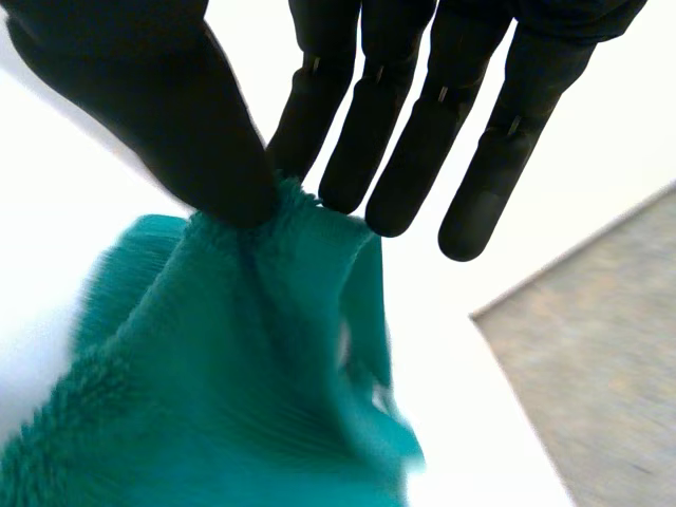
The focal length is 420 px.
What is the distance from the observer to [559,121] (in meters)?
0.645

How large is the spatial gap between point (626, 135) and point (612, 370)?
0.378m

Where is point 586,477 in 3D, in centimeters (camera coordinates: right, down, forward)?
(35.1, 31.7, 57.3)

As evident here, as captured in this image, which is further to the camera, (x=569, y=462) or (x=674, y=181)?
(x=674, y=181)

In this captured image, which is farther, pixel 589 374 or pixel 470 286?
pixel 470 286

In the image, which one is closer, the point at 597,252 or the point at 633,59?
the point at 633,59

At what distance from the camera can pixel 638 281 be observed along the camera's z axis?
2.231 ft

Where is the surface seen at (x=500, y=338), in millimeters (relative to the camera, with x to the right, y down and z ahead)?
(318, 170, 796)

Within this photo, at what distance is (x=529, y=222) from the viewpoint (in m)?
0.750

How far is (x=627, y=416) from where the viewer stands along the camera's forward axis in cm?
58.3

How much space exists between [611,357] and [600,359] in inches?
0.59

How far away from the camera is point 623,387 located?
60.6cm

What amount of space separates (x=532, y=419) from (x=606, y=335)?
7.13 inches

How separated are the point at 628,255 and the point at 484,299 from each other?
258 millimetres

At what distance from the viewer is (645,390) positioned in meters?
0.585

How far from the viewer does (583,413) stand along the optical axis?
622mm

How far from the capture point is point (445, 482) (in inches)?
12.11

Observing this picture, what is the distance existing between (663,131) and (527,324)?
0.393 meters

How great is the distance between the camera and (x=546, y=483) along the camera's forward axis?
52.1cm

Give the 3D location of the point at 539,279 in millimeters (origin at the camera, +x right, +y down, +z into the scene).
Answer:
(402, 58, 813)

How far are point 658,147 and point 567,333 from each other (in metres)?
0.349
